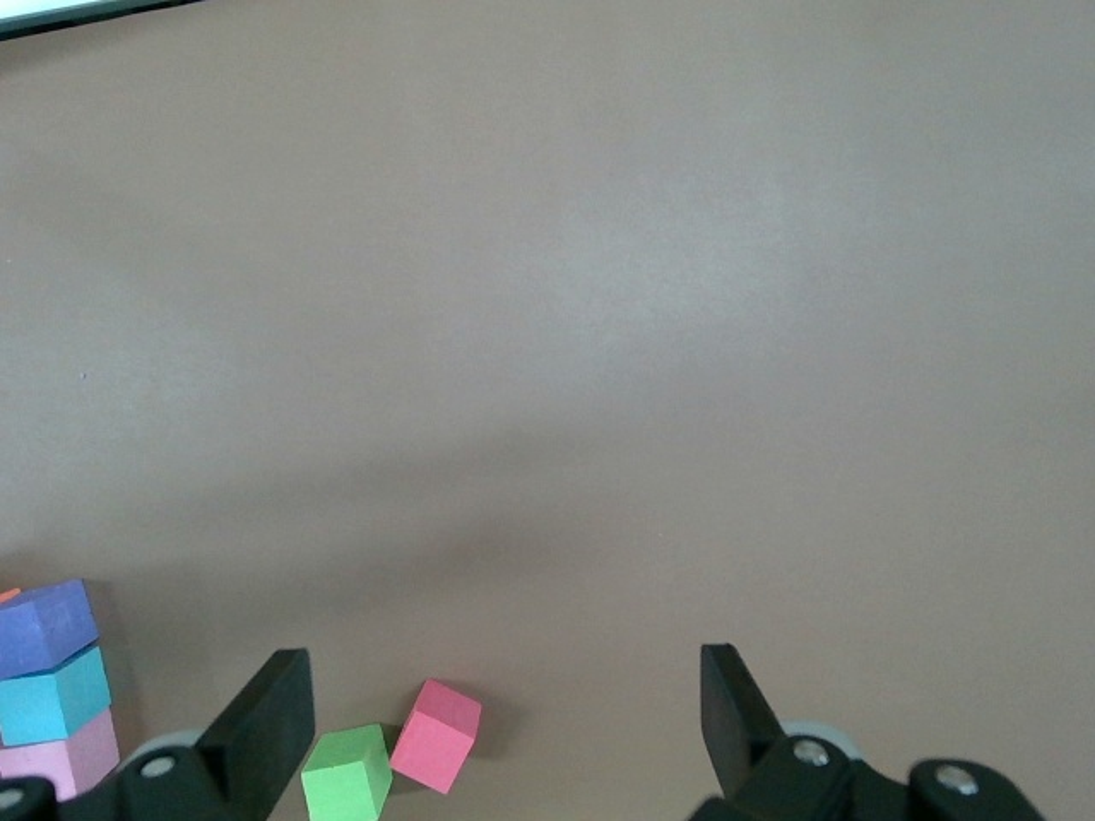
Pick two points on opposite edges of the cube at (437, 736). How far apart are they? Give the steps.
Physical size ≈ 6.1 cm
Edge pixels: (407, 722), (469, 751)
Apparent size = √((469 - 407)² + (751 - 722)²) = 68 px
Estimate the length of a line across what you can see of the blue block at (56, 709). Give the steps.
Physical size ≈ 6.4 cm
Edge pixels: (42, 672), (67, 738)
Apparent size = √((67 - 42)² + (738 - 672)²) = 71 px
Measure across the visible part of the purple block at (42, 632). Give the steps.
Physical size ≈ 7.1 cm
Edge pixels: (33, 591), (51, 667)
Apparent size = √((51 - 33)² + (667 - 591)²) = 78 px
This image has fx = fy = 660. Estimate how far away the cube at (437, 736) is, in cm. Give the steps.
Distance from the camera = focal length · physical size / apparent size = 660 · 6.1 / 68 = 59.2 cm
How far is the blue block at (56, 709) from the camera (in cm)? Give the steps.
Distance from the camera = focal length · physical size / apparent size = 660 · 6.4 / 71 = 59.5 cm
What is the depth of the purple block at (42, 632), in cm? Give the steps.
Distance from the camera = focal length · physical size / apparent size = 660 · 7.1 / 78 = 60.1 cm
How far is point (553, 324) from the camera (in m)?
0.604
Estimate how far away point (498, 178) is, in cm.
59.2
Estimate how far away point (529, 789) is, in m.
0.648
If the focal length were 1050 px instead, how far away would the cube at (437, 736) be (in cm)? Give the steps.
Distance from the camera = focal length · physical size / apparent size = 1050 · 6.1 / 68 = 94.2 cm
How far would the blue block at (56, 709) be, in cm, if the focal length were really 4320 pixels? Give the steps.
Distance from the camera = focal length · physical size / apparent size = 4320 · 6.4 / 71 = 389.4 cm
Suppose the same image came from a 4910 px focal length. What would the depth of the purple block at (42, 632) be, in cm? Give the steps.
Distance from the camera = focal length · physical size / apparent size = 4910 · 7.1 / 78 = 446.9 cm
